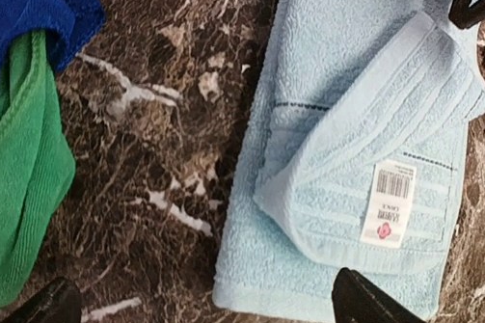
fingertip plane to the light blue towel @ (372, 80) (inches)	3.2
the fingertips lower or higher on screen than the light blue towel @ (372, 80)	lower
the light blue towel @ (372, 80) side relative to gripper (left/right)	right
